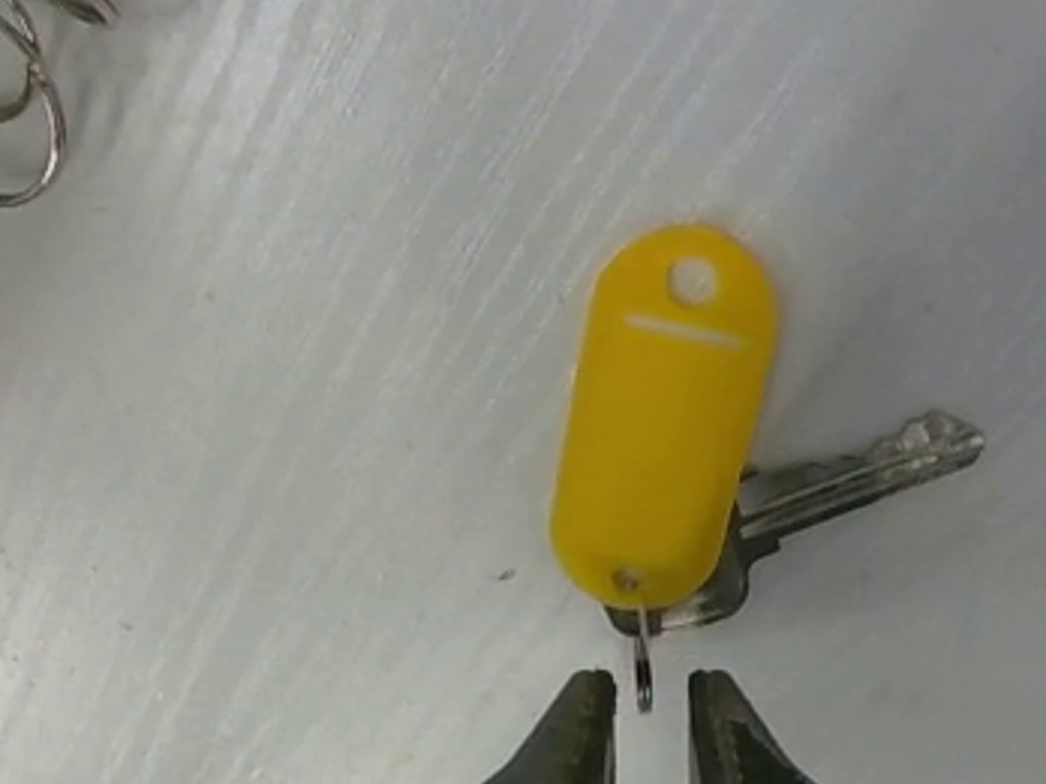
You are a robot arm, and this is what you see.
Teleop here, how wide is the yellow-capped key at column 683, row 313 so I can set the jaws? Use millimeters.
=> Probably around 22 mm.
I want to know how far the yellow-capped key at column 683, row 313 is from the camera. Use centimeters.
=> Looks like 13.6 cm.
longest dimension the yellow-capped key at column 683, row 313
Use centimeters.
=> Estimated 4.8 cm.
